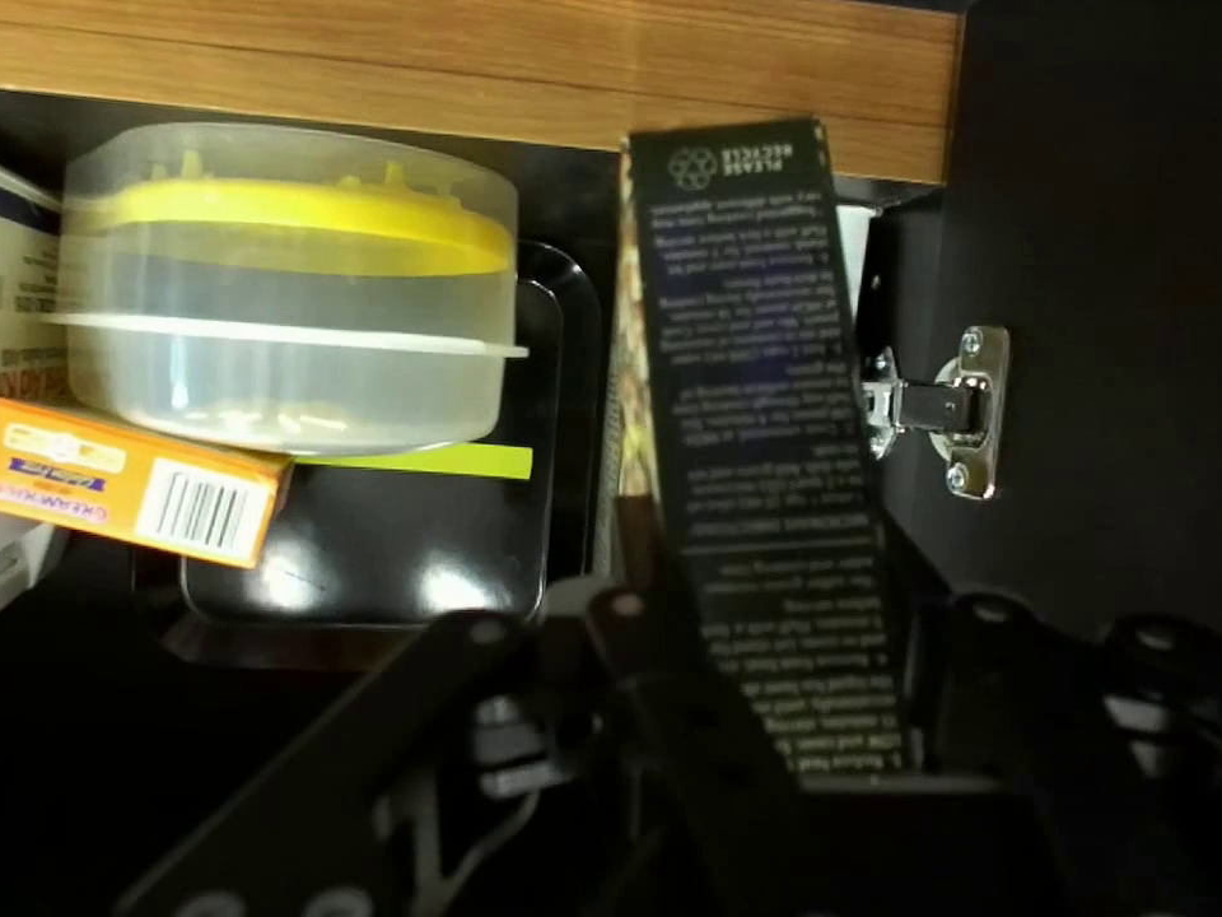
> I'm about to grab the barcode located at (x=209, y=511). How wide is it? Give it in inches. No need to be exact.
Roughly 1 in
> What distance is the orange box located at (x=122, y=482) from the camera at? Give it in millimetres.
Roughly 339 mm
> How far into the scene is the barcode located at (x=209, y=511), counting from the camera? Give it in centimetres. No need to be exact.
Roughly 35 cm
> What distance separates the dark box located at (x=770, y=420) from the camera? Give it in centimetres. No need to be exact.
Roughly 14 cm
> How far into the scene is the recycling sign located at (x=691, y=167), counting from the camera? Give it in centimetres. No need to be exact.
Roughly 15 cm
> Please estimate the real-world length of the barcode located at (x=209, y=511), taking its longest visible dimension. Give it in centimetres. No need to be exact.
Roughly 4 cm
